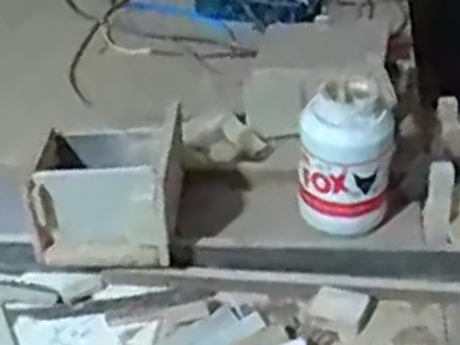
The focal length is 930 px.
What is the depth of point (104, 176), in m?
0.92
